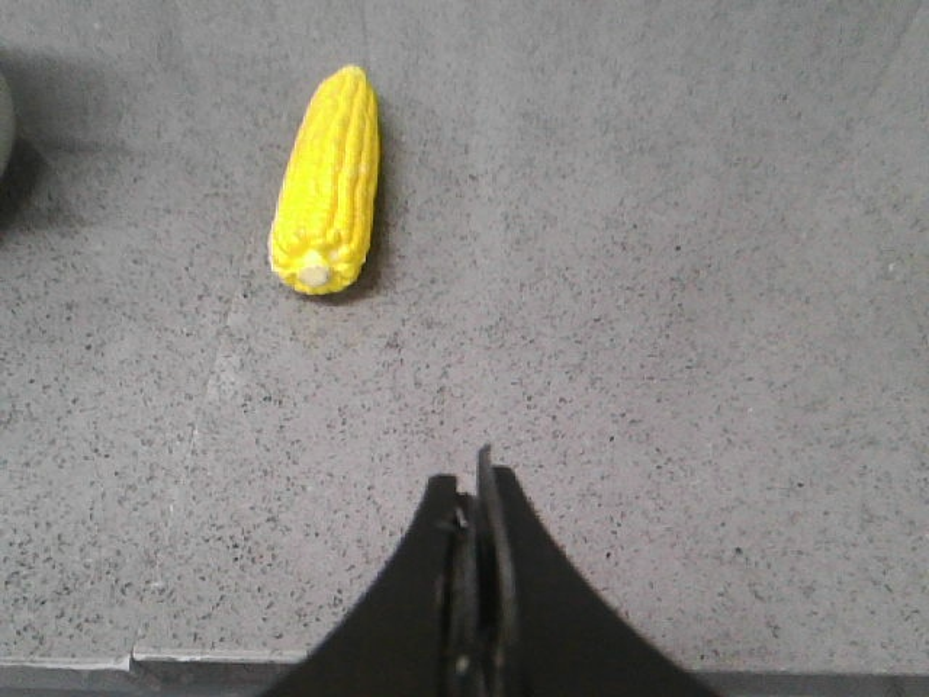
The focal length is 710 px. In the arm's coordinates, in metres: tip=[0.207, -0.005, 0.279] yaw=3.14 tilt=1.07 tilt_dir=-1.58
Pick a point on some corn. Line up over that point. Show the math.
Corn: at (327, 182)
Where the gripper would land: below the picture
Gap right in the picture ≈ -0.068 m
Gap up in the picture ≈ 0.234 m
Picture right, in the arm's axes = (cos(yaw), sin(yaw)) = (cos(3.14), sin(3.14)) = (-1.000, 0.002)
Picture up, in the arm's axes = (-sin(yaw), cos(yaw)) = (-0.002, -1.000)
Move = gap right * picture right + gap up * picture up = -0.068 * (-1.000, 0.002) + 0.234 * (-0.002, -1.000) = (0.068, -0.234) m
New position = tip + move = (0.207, -0.005) + (0.068, -0.234) = (0.275, -0.239) m
Distance to move = sqrt(0.068^2 + (-0.234)^2) = 0.244 m
Lined up before moving (within 0.02 m)? 0.244 >= 0.02, so no
